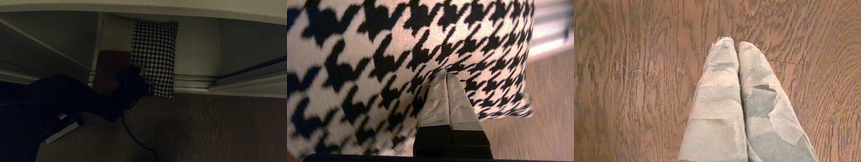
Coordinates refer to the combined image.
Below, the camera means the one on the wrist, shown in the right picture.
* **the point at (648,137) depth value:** 23 inches
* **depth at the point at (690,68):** 23 inches
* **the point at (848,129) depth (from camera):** 24 inches
